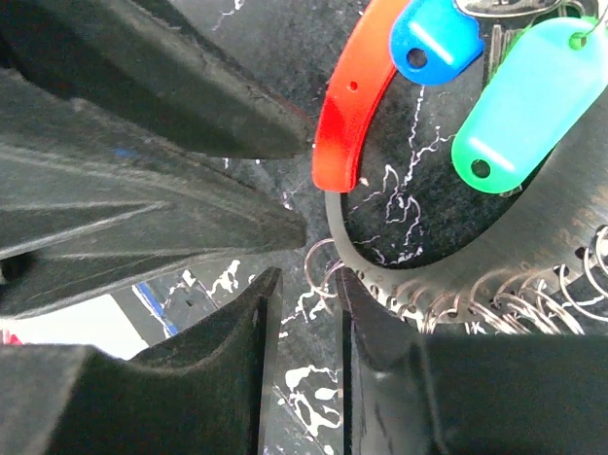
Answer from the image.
### With the camera held level facing north, which way from centre lies the blue tag at [437, 46], east or west?
east

### If the teal tag at [554, 73] and the blue tag at [437, 46] were packed in a box in reverse order from how the photo shows them, which side would the teal tag at [554, 73] be on, left or right?
left

### Would the teal tag at [554, 73] be on the left or right hand side of a person looking over the camera's shoulder?
right

